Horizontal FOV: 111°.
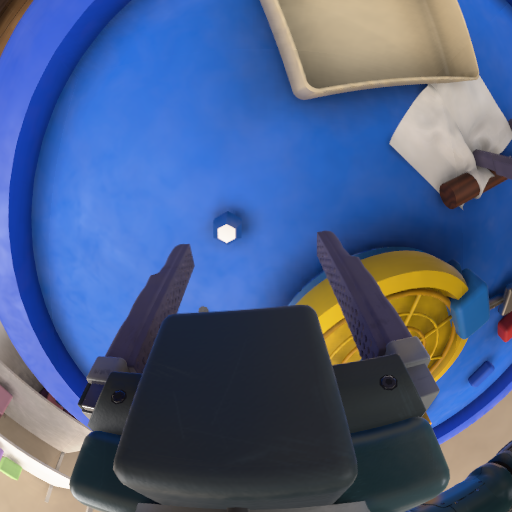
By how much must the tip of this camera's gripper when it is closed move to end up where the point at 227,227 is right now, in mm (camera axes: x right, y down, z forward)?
(-24, -21, 62)

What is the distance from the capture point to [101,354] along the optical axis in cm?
32.9

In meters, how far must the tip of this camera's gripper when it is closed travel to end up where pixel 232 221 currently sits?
0.07

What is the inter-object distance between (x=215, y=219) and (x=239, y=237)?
0.03 metres

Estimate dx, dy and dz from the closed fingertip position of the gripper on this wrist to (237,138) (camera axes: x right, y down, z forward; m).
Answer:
(-0.015, -0.098, 0.046)

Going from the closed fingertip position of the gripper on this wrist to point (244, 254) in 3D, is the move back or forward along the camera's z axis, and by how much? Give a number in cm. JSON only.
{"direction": "forward", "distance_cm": 9.6}

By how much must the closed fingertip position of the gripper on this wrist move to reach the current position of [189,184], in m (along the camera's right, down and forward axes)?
(-0.060, -0.061, 0.063)

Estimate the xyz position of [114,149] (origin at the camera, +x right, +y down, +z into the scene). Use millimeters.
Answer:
(-134, -101, 211)

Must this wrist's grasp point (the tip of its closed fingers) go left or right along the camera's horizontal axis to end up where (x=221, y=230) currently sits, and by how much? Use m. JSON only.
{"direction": "left", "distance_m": 0.029}

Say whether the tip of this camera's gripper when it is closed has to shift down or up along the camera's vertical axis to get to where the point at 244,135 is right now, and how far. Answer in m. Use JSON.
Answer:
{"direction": "up", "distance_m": 0.101}

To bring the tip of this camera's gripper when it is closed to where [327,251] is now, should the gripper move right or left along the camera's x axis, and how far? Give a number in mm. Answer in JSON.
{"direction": "right", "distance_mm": 40}

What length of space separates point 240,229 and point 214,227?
24 millimetres

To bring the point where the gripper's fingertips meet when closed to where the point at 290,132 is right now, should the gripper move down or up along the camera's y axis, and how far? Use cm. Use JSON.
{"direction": "up", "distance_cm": 10.4}

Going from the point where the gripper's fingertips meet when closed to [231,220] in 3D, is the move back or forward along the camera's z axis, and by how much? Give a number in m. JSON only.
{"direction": "forward", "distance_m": 0.065}

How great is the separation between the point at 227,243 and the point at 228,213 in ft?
0.09

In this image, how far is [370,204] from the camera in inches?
9.66

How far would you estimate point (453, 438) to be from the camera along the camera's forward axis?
133.3cm

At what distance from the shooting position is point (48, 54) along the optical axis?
0.13 m

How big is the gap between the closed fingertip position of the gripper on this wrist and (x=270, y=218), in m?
0.09

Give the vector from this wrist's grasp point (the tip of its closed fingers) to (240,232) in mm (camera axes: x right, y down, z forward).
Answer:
(-13, -17, 72)
